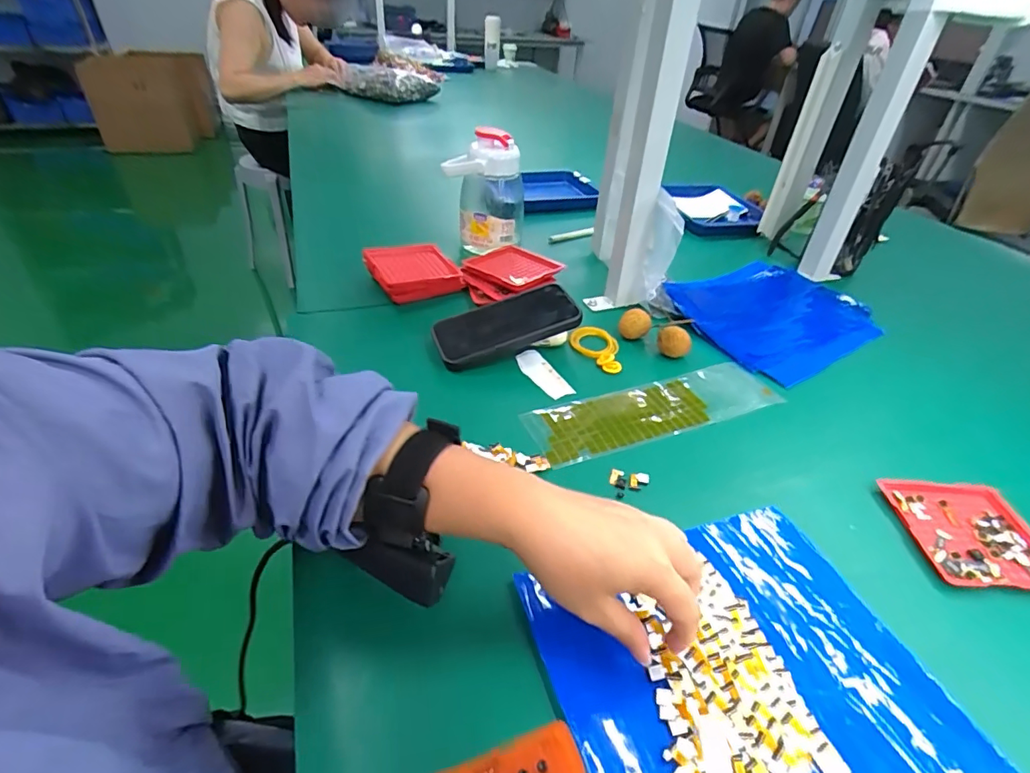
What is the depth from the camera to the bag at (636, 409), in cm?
50.7
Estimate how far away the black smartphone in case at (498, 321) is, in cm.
55.9
